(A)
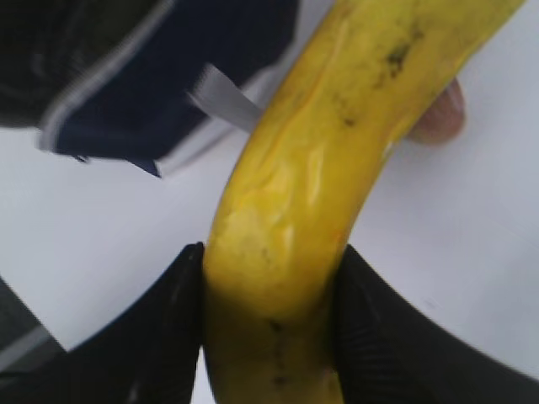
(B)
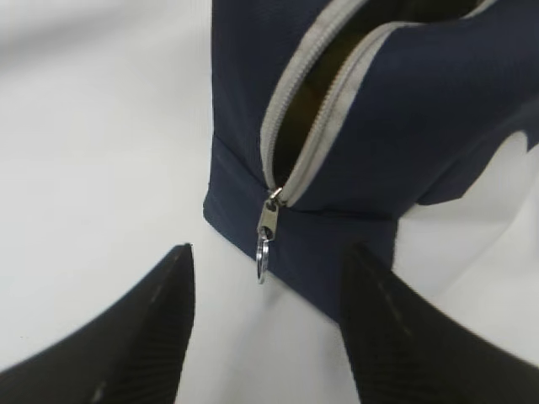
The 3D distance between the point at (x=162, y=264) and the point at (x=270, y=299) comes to 0.164 m.
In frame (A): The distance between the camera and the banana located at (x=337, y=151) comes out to 0.095 m.
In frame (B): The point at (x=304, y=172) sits 0.158 m from the camera.
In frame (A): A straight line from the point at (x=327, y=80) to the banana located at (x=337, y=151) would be 0.016 m long.
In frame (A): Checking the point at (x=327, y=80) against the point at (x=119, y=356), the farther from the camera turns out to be the point at (x=327, y=80).
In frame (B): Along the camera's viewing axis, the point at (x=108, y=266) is 0.265 m out.
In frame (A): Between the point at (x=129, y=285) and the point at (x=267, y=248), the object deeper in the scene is the point at (x=129, y=285).
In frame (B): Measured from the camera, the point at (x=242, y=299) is 0.256 m away.
